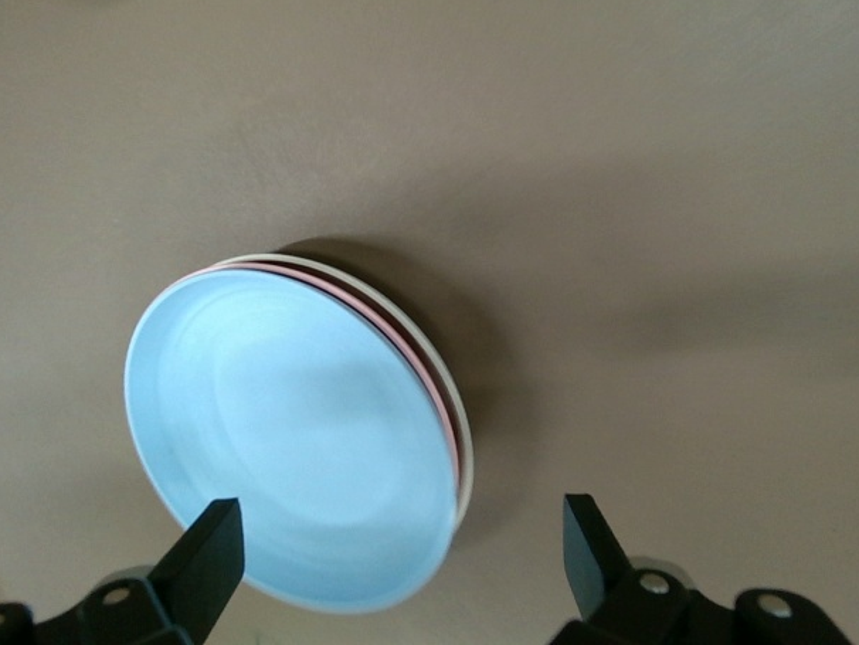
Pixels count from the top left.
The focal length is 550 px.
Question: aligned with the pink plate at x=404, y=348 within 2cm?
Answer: No.

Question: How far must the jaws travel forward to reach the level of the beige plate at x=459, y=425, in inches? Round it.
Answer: Approximately 4in.

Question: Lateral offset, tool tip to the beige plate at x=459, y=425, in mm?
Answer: Right by 21mm.

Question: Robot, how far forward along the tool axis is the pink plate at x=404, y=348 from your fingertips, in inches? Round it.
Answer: Approximately 3in.

